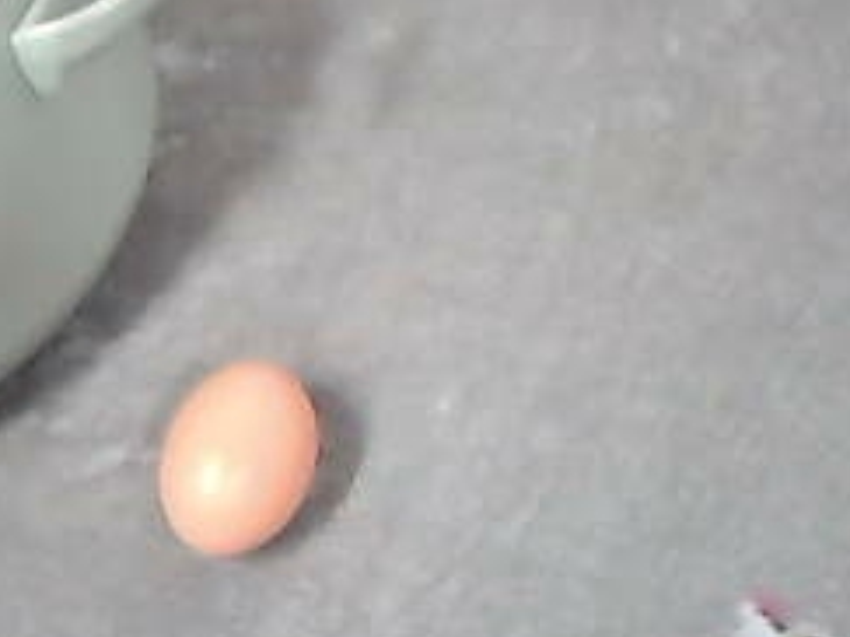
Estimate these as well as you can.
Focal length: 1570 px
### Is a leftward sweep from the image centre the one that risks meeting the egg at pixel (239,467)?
yes

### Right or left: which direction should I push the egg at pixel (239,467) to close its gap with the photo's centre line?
right

